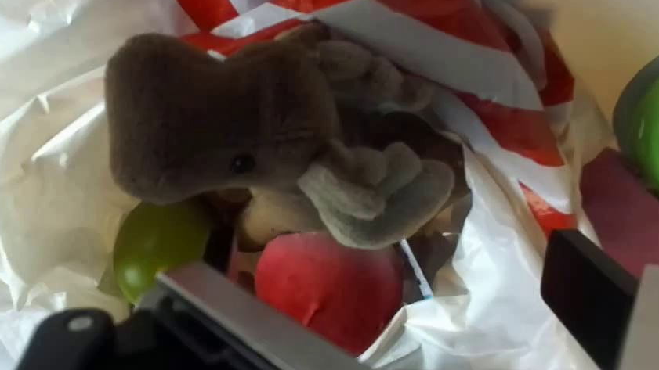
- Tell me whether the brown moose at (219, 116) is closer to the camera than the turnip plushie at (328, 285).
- yes
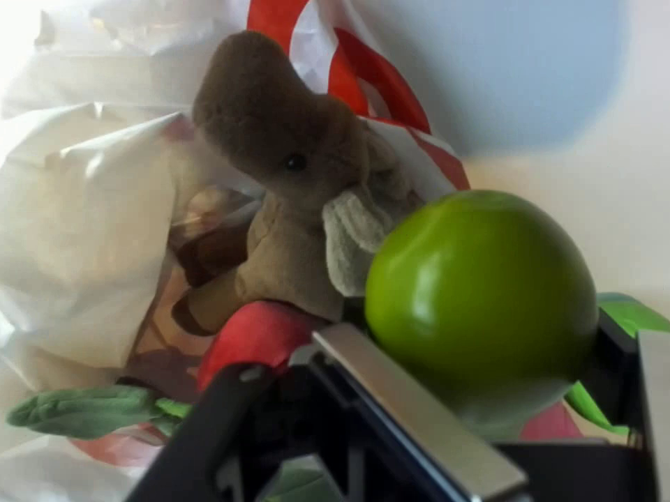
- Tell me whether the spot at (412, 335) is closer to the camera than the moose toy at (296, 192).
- yes
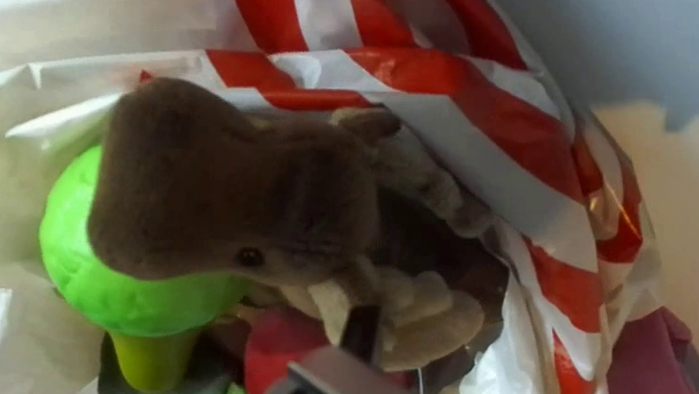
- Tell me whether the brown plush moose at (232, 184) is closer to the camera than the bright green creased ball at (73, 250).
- yes
